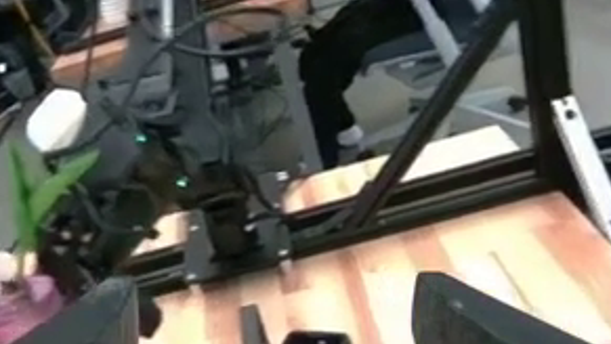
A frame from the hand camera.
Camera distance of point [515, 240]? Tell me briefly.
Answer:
Point [515, 240] has a depth from the camera of 72.5 cm.
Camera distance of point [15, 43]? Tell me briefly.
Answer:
Point [15, 43] has a depth from the camera of 431.6 cm.
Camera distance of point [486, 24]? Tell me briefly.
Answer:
Point [486, 24] has a depth from the camera of 69.9 cm.
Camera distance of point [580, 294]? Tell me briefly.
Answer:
Point [580, 294] has a depth from the camera of 63.3 cm.
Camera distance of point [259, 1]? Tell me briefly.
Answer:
Point [259, 1] has a depth from the camera of 199.0 cm.
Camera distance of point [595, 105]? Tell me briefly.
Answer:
Point [595, 105] has a depth from the camera of 271.9 cm.
